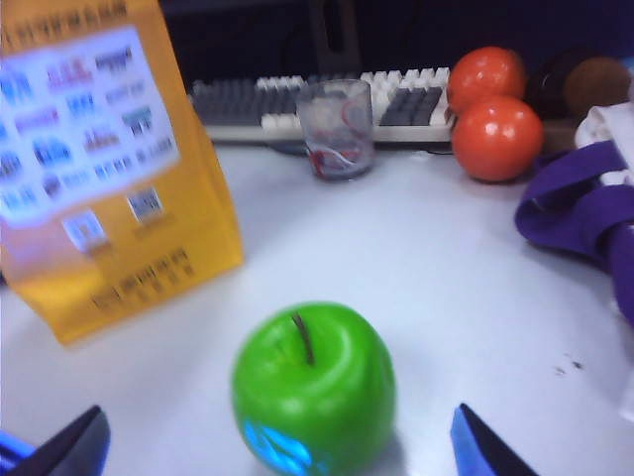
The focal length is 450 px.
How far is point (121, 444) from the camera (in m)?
0.263
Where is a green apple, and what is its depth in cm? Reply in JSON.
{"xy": [312, 387], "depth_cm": 18.5}
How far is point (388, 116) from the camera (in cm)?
52.0
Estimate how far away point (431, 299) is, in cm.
31.9
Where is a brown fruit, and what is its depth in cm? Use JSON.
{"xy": [597, 84], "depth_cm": 38.9}
